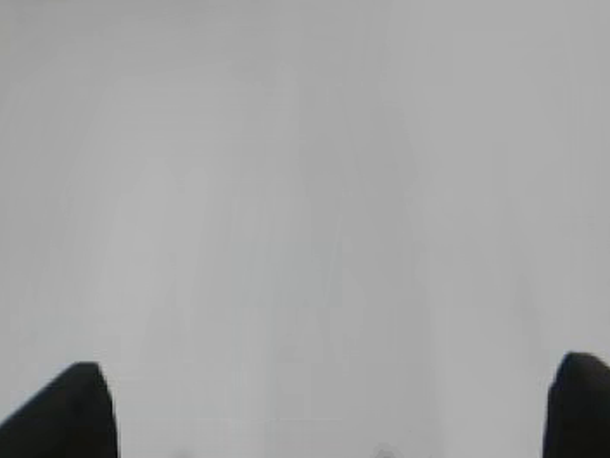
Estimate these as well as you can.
### Report the depth value at the surface at column 61, row 106. Measure in millimetres. A rough figure will do. Tell me briefly.
Roughly 422 mm.

### Quick one: depth of the surface at column 308, row 260 in millimetres? A rough figure will do. Tell me briefly.
Approximately 373 mm.

### Compute the depth of the surface at column 386, row 362 in camera coordinates. Measure in millimetres. A rough figure will do. Tell me briefly.
Maybe 344 mm.

